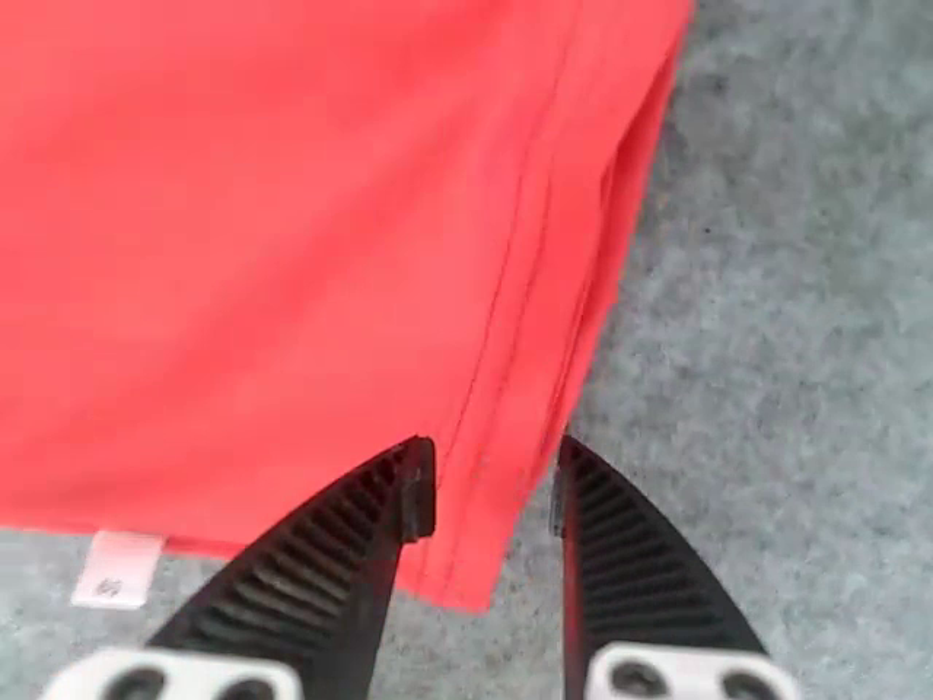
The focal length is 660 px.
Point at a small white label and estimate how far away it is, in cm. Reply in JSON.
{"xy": [115, 570], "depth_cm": 20.0}
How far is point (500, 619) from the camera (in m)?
0.215
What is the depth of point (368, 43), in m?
0.141
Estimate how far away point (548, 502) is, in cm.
19.4
